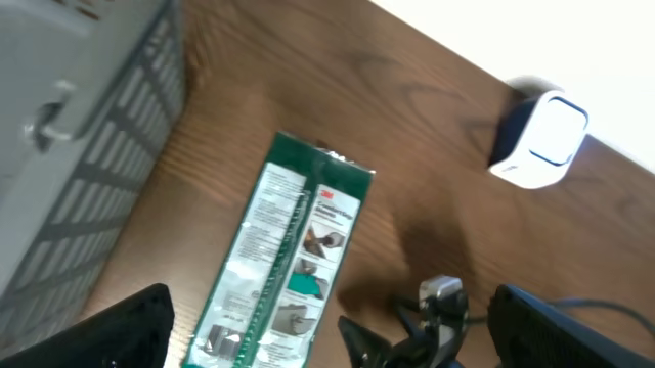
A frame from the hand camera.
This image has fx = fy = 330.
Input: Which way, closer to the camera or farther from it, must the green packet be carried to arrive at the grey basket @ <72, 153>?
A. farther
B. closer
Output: B
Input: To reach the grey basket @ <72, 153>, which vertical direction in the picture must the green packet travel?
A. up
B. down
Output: A
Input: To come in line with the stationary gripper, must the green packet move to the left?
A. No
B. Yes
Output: A
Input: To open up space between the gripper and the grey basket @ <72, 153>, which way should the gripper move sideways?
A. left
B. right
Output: B
